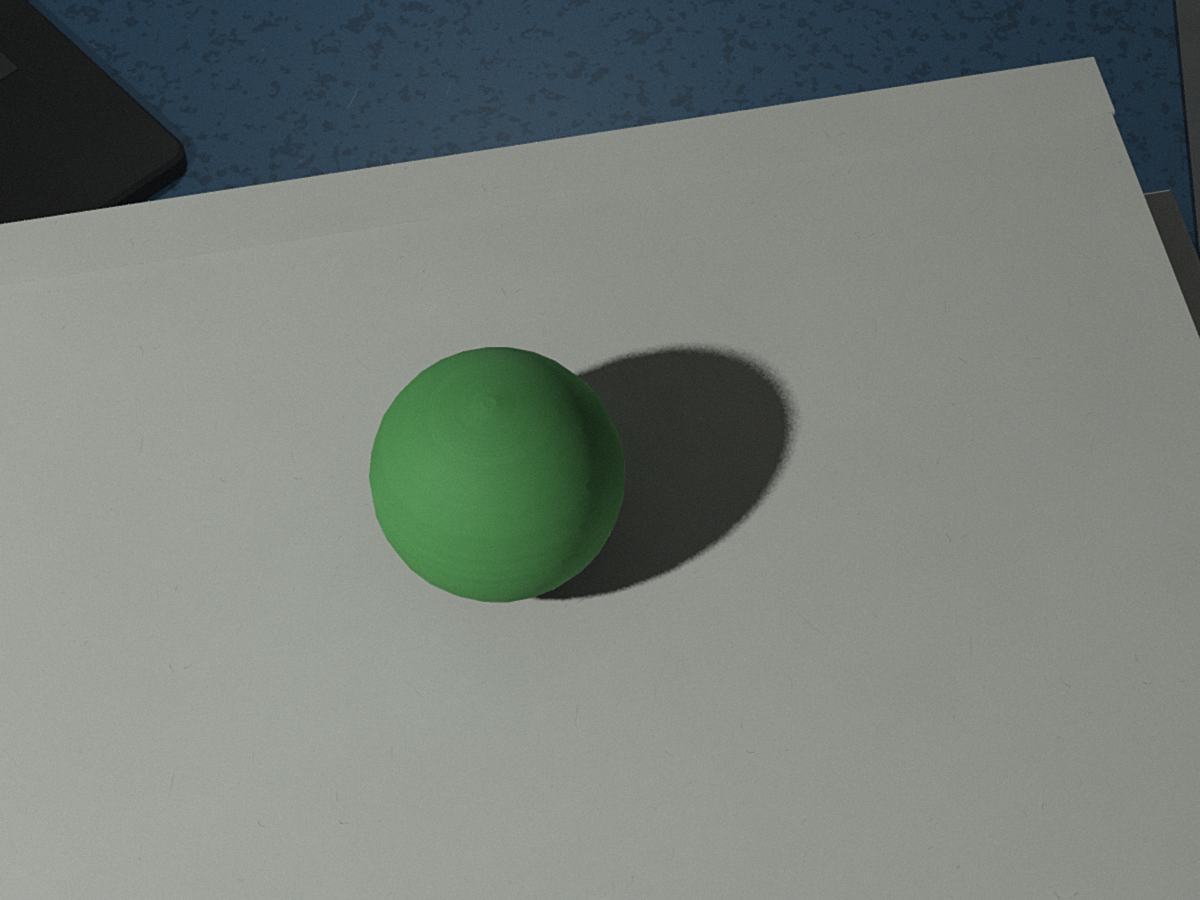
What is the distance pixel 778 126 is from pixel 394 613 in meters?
0.12

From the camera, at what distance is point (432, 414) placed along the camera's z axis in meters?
0.36

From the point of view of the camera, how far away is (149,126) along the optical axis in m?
1.02

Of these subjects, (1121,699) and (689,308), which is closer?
(1121,699)

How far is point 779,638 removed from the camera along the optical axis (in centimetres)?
38.4

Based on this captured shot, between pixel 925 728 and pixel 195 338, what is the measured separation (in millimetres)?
142

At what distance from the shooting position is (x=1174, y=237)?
44.5cm

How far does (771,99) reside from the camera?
3.405 ft

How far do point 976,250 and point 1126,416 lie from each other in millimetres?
42

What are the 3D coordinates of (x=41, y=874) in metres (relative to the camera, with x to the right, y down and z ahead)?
(-0.084, 0.064, 0.365)

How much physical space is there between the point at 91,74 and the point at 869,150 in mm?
666

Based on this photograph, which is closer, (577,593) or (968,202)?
(577,593)

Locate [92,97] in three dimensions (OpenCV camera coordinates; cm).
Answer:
(-21.6, -15.0, 103.2)

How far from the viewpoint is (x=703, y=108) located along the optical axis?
1.04 m

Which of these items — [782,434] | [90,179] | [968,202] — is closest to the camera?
[782,434]

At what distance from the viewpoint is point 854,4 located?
1067mm

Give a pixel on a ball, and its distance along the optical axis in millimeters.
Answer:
[497, 474], 358 millimeters

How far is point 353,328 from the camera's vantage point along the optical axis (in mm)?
419
